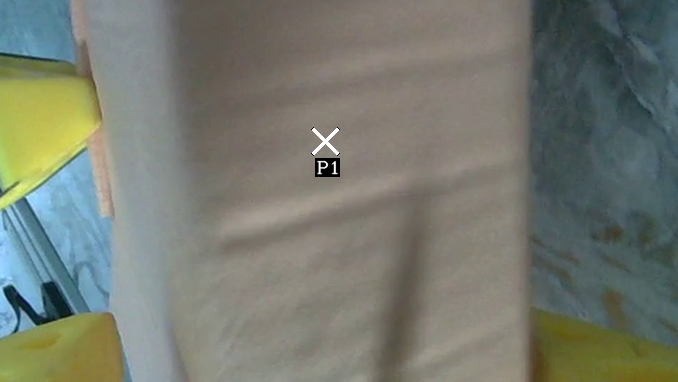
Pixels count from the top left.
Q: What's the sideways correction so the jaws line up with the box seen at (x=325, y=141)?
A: 0.2 cm right.
